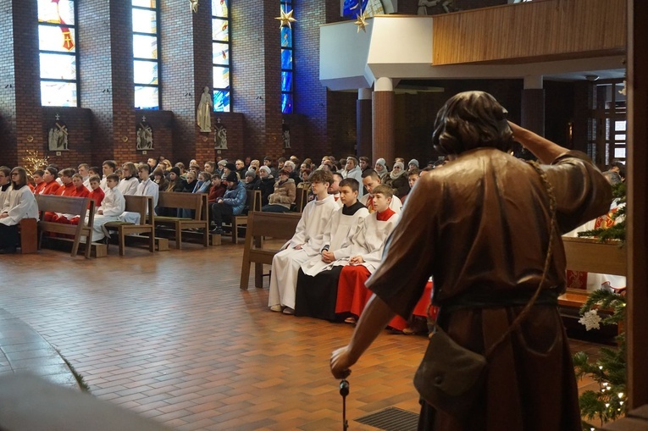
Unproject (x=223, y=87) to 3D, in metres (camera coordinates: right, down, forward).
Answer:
(-3.34, -4.24, 25.98)

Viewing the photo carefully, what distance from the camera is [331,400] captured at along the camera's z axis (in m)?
5.11

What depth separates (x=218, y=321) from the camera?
7.62 metres

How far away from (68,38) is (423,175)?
21.6 metres

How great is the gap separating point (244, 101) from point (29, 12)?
790cm

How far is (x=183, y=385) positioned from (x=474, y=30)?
1332 cm

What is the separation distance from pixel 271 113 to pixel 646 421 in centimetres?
2404

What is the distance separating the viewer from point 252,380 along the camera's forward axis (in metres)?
5.57

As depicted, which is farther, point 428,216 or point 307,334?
point 307,334

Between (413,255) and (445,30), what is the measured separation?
53.1 ft

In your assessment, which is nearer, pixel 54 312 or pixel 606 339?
pixel 606 339

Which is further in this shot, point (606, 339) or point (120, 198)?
point (120, 198)

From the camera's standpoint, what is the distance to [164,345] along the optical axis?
666 cm

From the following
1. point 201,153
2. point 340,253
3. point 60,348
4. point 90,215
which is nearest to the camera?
point 60,348

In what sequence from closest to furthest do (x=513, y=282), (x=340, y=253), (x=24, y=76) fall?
(x=513, y=282) → (x=340, y=253) → (x=24, y=76)

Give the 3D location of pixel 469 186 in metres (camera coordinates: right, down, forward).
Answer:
(0.42, -0.08, 2.26)

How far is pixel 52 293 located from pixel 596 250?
615 centimetres

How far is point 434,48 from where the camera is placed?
17.9 m

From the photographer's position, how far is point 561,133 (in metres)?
24.8

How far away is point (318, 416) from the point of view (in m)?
4.77

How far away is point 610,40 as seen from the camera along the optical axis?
14.8m

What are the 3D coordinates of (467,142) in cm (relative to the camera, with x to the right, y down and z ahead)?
(43, -22, 237)

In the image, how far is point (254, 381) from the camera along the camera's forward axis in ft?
18.2
